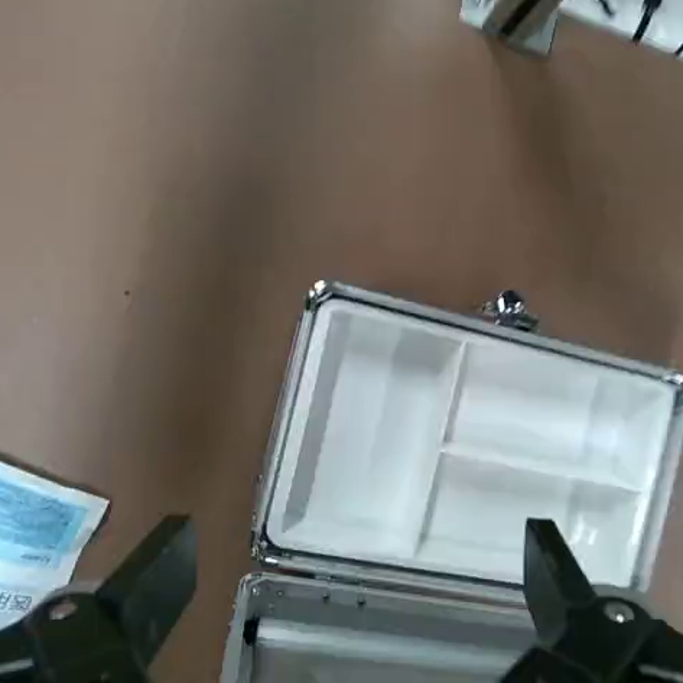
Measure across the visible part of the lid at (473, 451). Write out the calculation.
Real span ≈ 15.5 cm
Endpoints: (441, 588), (503, 327)
Apparent span = √((503 - 441)² + (588 - 327)²) = 268 px
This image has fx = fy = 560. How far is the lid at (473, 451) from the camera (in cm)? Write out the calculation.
Distance from the camera = focal length · real span / apparent span = 560 · 15.5 / 268 = 32.4 cm
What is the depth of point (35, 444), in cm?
38.7
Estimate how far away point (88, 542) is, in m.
0.395
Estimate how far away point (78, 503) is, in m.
0.387
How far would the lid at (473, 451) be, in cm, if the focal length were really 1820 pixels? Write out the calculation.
Distance from the camera = focal length · real span / apparent span = 1820 · 15.5 / 268 = 105.3 cm
